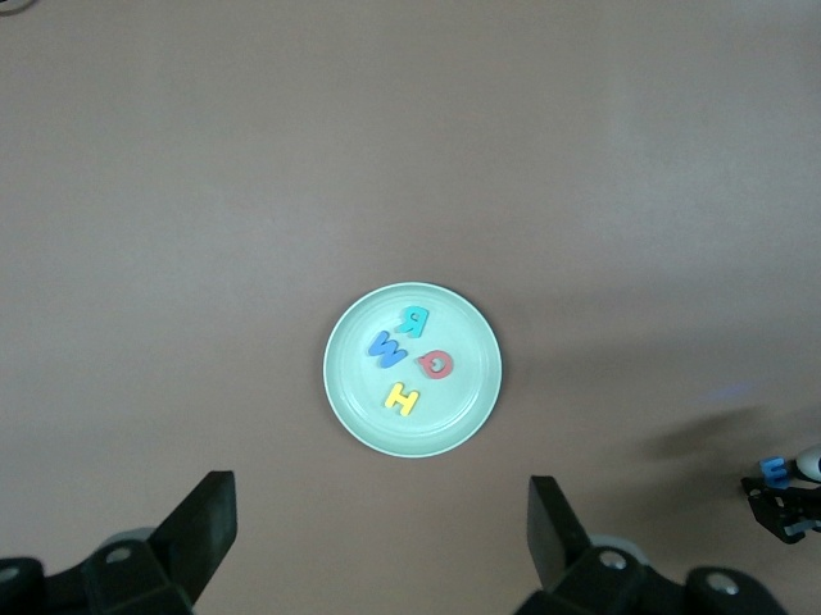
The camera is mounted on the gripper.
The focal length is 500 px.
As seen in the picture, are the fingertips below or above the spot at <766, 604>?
above
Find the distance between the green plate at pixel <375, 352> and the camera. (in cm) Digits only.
57.6
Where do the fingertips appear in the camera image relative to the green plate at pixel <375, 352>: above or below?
below
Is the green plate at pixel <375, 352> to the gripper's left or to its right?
left
